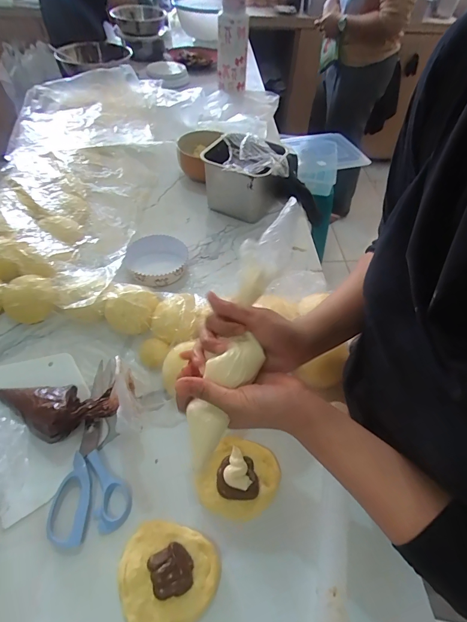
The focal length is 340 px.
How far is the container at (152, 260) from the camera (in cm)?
57.5
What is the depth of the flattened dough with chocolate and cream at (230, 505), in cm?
37.2
